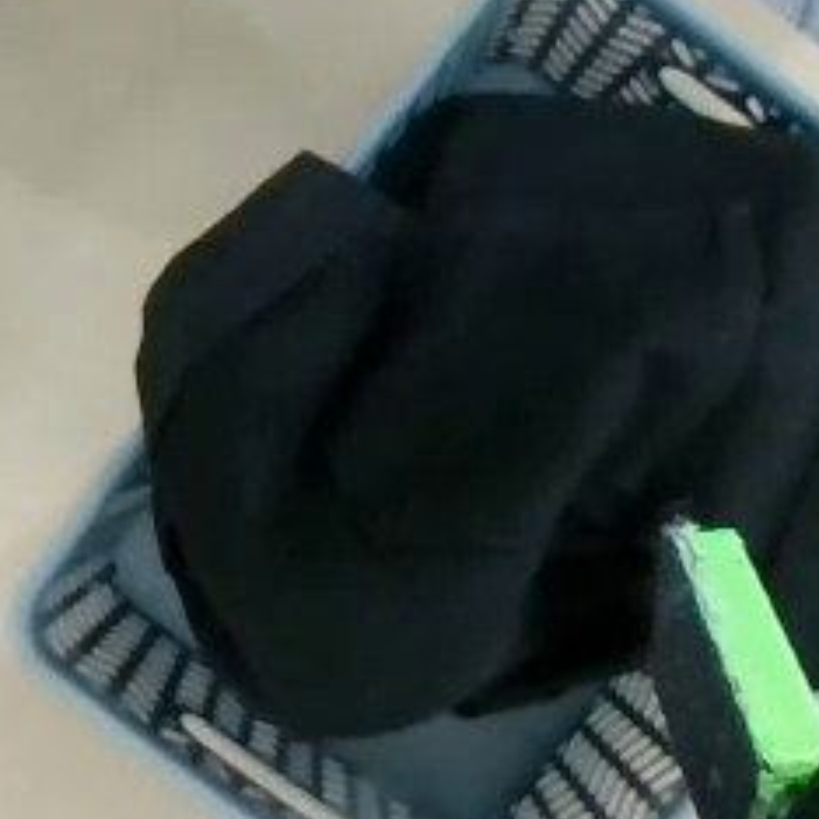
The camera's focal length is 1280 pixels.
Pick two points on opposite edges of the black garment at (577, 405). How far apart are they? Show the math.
Actual span ≈ 19.1 cm
Opposite edges: (547, 100), (604, 672)
Span in the image = √((604 − 547)² + (672 − 100)²) = 575 px
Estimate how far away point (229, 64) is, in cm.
52.8
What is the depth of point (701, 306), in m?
0.346
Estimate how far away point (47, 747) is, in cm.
49.9
